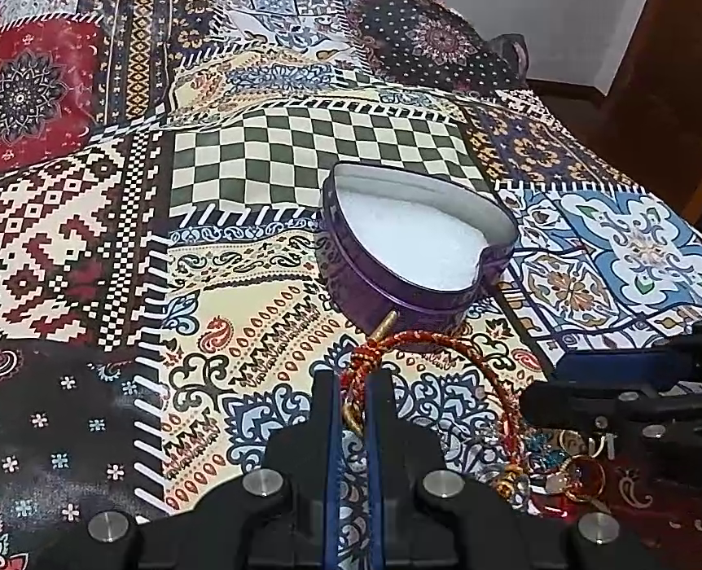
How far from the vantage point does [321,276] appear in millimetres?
234

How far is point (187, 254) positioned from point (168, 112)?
0.903ft

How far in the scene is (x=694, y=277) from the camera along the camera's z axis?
0.306 metres

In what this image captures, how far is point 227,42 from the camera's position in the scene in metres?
0.507

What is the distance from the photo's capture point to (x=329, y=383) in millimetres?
115

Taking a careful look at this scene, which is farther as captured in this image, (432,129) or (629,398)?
(432,129)

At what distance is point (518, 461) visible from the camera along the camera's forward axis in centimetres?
17.6

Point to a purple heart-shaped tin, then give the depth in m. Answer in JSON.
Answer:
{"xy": [412, 256], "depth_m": 0.218}

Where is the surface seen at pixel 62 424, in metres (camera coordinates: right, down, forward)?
(-0.106, 0.052, 0.157)

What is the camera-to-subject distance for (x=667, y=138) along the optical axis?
1675 mm

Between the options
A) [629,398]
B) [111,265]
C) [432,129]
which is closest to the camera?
[629,398]

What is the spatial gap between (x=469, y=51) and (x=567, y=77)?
1630mm

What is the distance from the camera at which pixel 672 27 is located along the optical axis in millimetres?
1530

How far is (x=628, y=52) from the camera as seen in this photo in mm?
1788

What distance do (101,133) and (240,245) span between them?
0.306 metres

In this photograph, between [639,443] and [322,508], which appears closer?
[322,508]

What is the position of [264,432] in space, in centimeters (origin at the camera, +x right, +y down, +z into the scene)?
(-3.2, 5.5, 17.9)

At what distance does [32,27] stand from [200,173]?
0.411m
